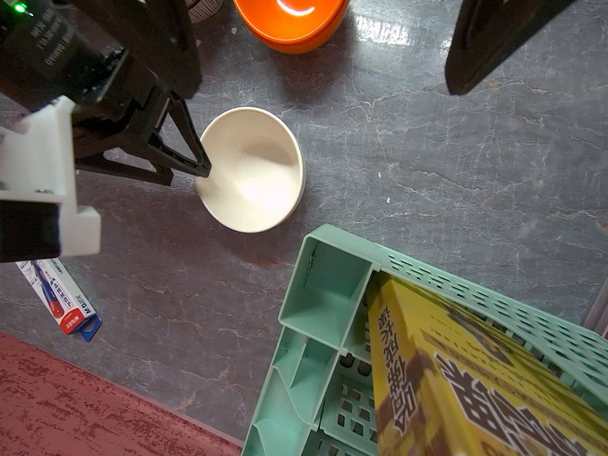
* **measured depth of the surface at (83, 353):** 424 millimeters
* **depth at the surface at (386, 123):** 279 millimeters
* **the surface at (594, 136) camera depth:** 232 millimeters
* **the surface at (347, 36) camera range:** 279 millimeters
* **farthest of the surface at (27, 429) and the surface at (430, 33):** the surface at (27, 429)
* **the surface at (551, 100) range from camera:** 238 millimeters
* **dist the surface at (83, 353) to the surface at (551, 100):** 688 millimeters
